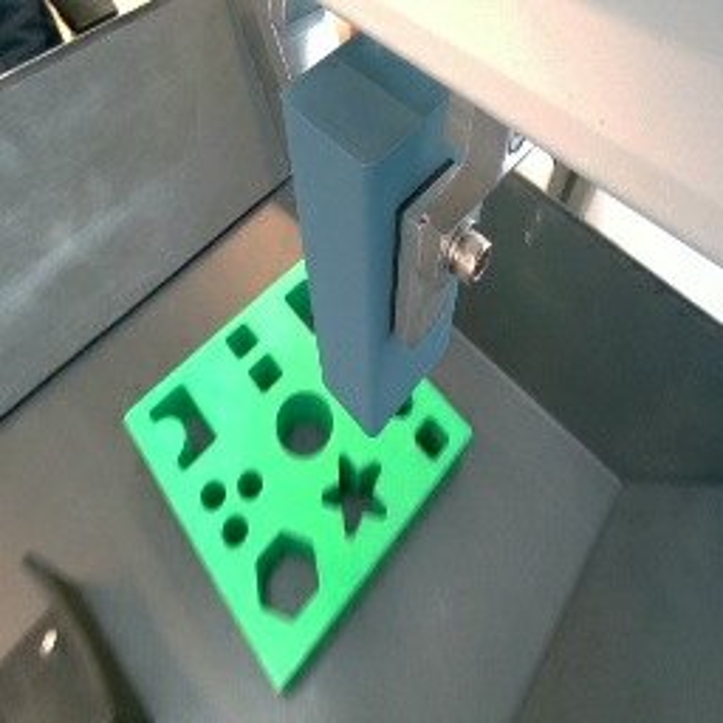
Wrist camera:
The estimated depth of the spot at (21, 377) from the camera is 454 mm.
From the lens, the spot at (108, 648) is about 363 mm away.
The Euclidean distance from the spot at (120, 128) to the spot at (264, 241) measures 186 mm.
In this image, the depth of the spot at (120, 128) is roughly 499 mm.
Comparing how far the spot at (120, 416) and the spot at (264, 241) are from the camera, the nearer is the spot at (120, 416).
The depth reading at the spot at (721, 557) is 341 mm.
